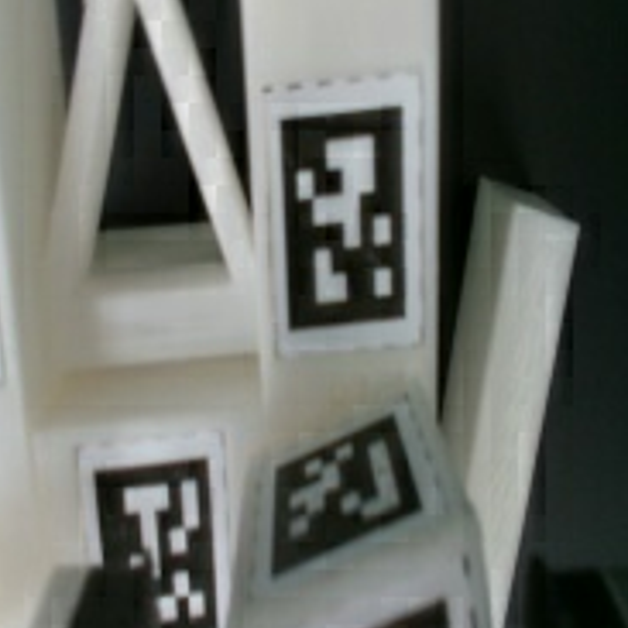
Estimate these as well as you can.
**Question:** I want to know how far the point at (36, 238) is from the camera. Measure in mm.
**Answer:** 93 millimeters, roughly.

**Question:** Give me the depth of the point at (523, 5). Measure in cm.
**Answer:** 18.2 centimeters, roughly.

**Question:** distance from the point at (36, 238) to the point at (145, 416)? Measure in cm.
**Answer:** They're about 2.6 centimeters apart.

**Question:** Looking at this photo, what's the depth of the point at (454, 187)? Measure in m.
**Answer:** That's 0.190 meters.

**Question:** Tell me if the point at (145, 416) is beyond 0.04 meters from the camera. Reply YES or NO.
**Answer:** YES

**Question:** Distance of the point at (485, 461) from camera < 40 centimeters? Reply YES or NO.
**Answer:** YES

